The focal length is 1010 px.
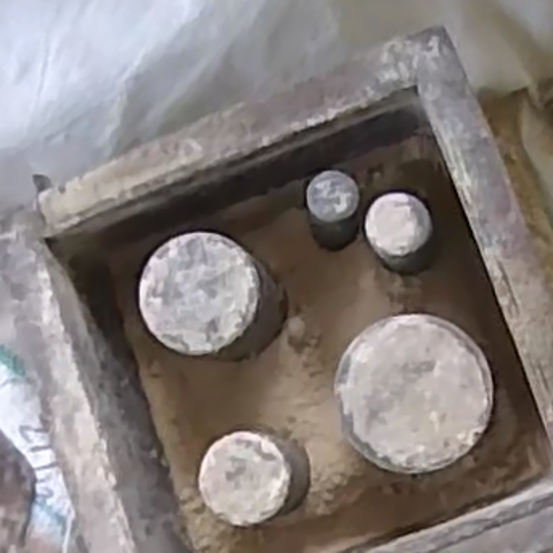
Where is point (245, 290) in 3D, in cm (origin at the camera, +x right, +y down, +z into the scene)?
(-1.5, 0.7, 49.3)

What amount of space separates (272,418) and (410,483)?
8.2cm

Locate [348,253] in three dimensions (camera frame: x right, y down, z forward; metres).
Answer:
(0.038, -0.012, 0.539)

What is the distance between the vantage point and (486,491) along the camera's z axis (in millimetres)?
533

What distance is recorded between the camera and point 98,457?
0.495m

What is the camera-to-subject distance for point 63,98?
0.582m

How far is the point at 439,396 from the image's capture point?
0.471 m

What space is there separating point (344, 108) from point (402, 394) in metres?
0.138

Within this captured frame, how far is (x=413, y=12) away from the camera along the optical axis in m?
0.571

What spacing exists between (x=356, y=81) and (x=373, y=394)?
0.149 meters

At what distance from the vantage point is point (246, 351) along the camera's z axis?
0.555m

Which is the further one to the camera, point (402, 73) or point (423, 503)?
point (423, 503)

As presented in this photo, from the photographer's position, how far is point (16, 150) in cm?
59.3

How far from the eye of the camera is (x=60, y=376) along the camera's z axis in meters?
0.500

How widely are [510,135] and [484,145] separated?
0.441 ft

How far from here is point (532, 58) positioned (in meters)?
0.585

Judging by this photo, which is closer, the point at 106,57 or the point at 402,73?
the point at 402,73

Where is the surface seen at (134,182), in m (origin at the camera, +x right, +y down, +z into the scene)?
(-0.069, -0.046, 0.506)

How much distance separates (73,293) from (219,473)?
0.388ft

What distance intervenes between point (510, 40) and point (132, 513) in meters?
0.334
